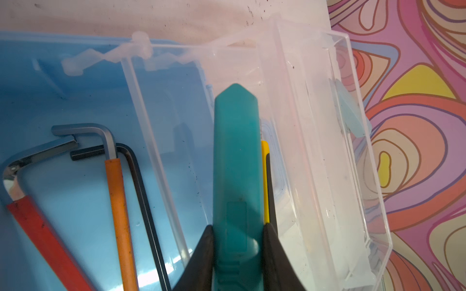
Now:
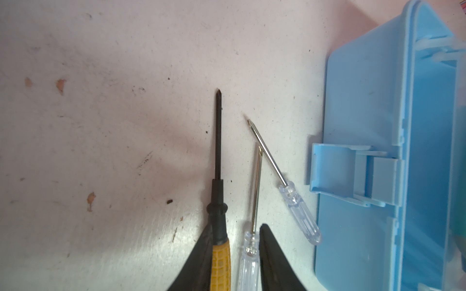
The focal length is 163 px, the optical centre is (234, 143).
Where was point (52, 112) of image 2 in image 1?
out of view
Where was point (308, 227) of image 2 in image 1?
out of view
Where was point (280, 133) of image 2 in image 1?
out of view
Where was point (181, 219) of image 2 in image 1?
out of view
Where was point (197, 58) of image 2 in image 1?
out of view
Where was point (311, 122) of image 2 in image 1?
out of view
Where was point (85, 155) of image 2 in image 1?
out of view
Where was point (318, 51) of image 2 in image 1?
out of view
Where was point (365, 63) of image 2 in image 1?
out of view
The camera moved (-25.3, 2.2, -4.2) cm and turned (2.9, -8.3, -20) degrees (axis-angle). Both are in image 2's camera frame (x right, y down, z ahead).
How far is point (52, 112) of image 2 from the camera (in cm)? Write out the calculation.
Same point in image 1: out of view, so can't triangulate
Depth by eye ≈ 9.0 cm
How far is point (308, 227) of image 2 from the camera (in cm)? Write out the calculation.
Same point in image 1: out of view, so can't triangulate
Depth by eye ≈ 16.5 cm
